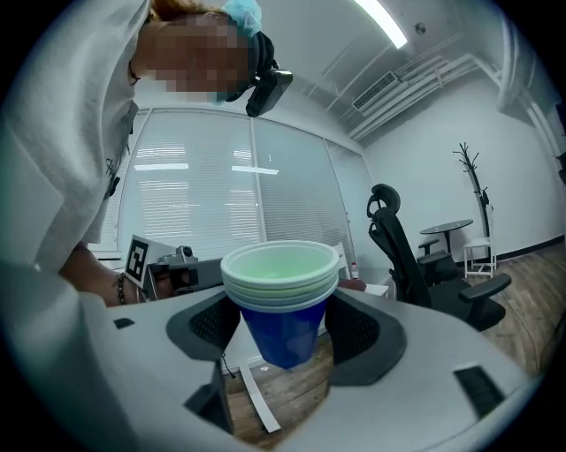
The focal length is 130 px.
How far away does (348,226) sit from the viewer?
1.565 m

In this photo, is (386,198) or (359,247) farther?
(359,247)

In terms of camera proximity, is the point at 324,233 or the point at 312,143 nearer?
the point at 324,233

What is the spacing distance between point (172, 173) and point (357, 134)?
300.6 centimetres

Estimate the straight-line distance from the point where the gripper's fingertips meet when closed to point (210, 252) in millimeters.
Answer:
905

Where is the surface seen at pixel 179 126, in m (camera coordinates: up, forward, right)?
(0.871, 0.890, -0.956)

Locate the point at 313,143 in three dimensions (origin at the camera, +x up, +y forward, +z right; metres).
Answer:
(1.058, 1.651, 0.409)

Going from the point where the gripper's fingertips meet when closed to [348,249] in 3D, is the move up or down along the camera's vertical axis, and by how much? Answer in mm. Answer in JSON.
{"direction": "down", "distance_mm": 286}

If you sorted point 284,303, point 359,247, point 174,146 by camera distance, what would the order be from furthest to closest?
point 359,247 → point 174,146 → point 284,303

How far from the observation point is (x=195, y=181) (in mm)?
889

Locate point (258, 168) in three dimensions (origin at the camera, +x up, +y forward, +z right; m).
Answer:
(0.485, 1.170, -0.229)

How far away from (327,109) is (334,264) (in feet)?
9.159

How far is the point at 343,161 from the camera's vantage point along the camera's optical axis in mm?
1905

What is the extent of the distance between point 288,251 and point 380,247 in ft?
4.479

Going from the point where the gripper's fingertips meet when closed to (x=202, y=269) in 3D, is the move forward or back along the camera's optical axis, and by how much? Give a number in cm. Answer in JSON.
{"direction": "forward", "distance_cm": 2.2}

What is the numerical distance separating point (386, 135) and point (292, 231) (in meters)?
2.707

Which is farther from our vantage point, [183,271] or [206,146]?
[206,146]

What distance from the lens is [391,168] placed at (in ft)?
6.388

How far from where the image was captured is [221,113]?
1118 millimetres

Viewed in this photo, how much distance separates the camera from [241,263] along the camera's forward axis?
81 mm

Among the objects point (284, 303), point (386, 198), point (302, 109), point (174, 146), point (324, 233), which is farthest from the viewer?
point (302, 109)

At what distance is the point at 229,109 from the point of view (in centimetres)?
113.4

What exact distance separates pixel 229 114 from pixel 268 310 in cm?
172.6

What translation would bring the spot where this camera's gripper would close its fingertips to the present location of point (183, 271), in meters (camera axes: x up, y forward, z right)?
(-0.004, 0.018, -0.106)

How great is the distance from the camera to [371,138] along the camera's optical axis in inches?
86.98

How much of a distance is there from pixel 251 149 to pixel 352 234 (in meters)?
1.507

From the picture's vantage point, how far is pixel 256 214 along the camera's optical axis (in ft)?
3.480
